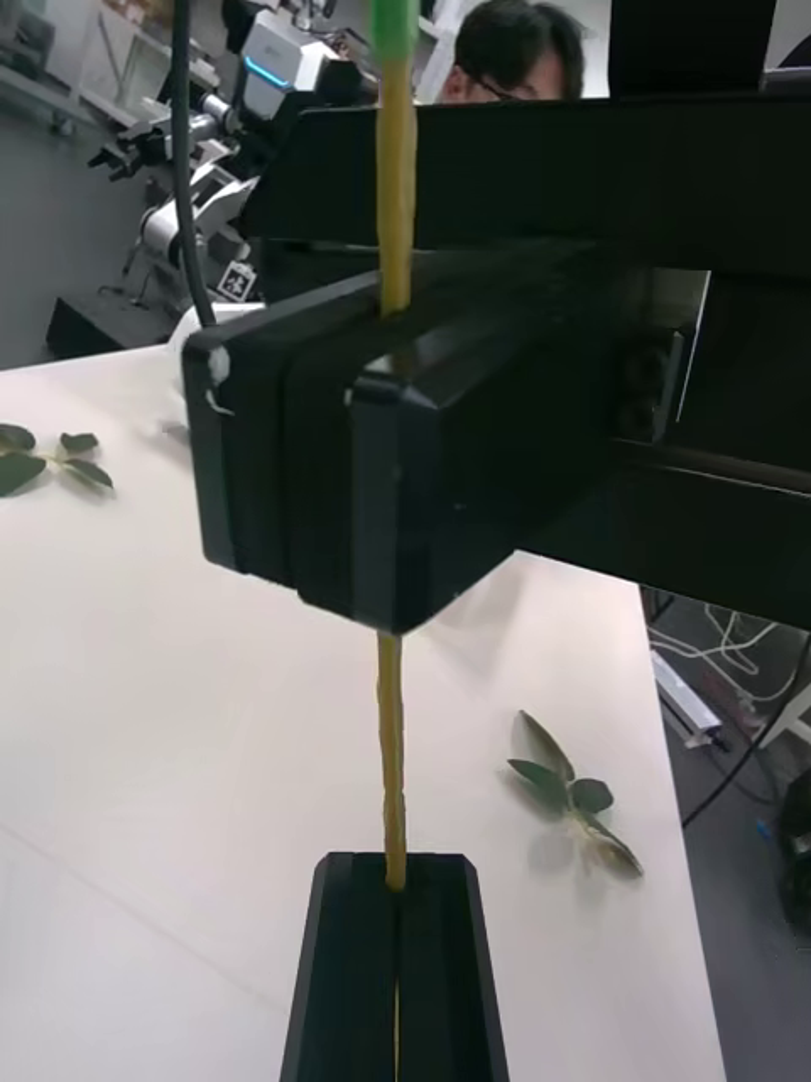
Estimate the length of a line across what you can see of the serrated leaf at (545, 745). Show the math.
Actual span ≈ 7.0 cm
Endpoints: (520, 711), (571, 780)
Span in the image = √((571 - 520)² + (780 - 711)²) = 86 px
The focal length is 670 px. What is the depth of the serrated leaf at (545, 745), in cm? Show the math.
Depth = focal length · actual span / span in the image = 670 · 7.0 / 86 = 54.5 cm
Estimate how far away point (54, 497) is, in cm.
49.0
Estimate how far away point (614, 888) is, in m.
0.463
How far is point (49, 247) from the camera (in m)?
2.927
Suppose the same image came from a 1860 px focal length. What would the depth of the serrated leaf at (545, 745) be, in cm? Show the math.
Depth = focal length · actual span / span in the image = 1860 · 7.0 / 86 = 151.4 cm
